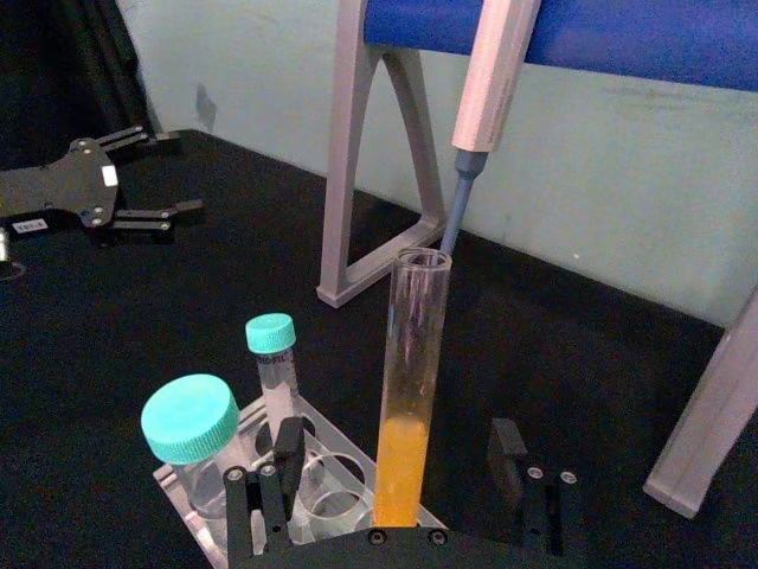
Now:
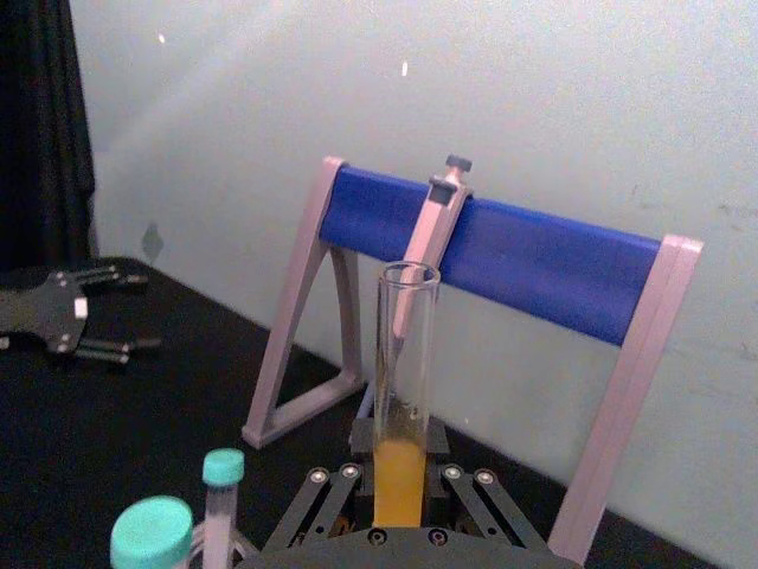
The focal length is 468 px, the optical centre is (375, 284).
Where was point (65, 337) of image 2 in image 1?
[98, 209]
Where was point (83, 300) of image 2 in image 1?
[111, 167]
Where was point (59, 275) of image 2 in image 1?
[82, 143]
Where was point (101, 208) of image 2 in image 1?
[150, 79]
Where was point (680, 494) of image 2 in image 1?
out of view
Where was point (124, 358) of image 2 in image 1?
[166, 225]
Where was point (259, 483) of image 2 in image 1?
[341, 343]
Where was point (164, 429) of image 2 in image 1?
[238, 297]
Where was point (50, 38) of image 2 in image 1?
out of view
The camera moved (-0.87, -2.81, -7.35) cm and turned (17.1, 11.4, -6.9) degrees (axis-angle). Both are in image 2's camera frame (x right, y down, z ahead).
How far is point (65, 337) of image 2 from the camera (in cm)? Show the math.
In image 1: (98, 209)
Lens distortion: small
Without the rotation = (98, 209) rotated by (-17.1, -11.4, 6.9) degrees = (-36, 306)
Shift in x = -36 - 65 = -101 px
Pixels from centre = -36 - 375 = -411 px
Depth = (focal length * move right - pixels from centre * move ahead) / shift = (468 * (-0.87) - (-411) * (-7.35)) / (-101) = (-407.16 - 3020.85) / (-101) = -3428.01 / (-101) = 33.9 cm
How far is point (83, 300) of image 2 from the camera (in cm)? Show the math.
In image 1: (111, 167)
Lens distortion: small
Without the rotation = (111, 167) rotated by (-17.1, -11.4, 6.9) degrees = (-4, 263)
Shift in x = -4 - 83 = -87 px
Pixels from centre = -4 - 375 = -379 px
Depth = (focal length * move right - pixels from centre * move ahead) / shift = (468 * (-0.87) - (-379) * (-7.35)) / (-87) = (-407.16 - 2785.65) / (-87) = -3192.81 / (-87) = 36.7 cm
